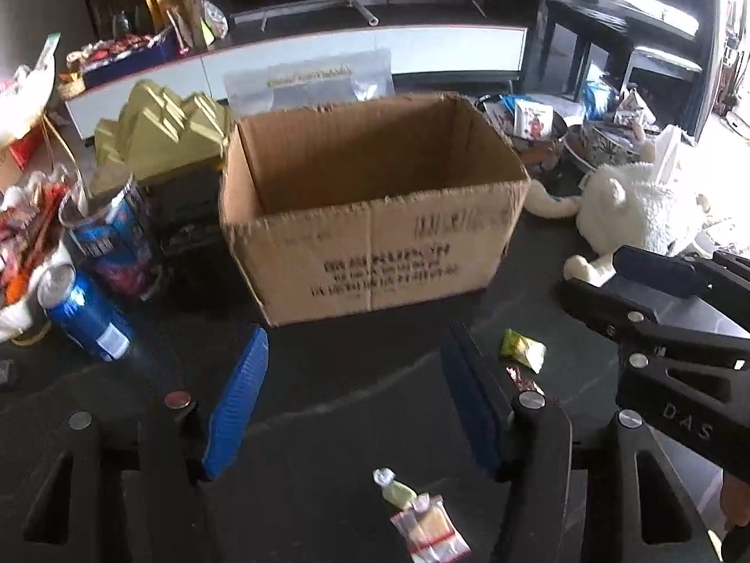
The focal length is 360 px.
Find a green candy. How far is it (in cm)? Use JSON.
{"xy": [522, 349], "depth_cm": 30.1}
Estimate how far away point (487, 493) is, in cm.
22.7
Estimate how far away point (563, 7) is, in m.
1.383
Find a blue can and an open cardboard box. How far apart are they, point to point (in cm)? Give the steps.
Blue can: pixel (86, 310), depth: about 26.4 cm
Open cardboard box: pixel (376, 252), depth: about 27.8 cm
Gap in the image plane: about 27.8 cm
Depth gap = 27.8 - 26.4 = 1.4 cm
Distance = sqrt(gap in the image plane^2 + depth gap^2) = sqrt(27.8^2 + 1.4^2) = 27.8 cm
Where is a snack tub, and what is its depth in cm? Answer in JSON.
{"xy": [115, 217], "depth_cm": 28.6}
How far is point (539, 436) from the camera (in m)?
0.062
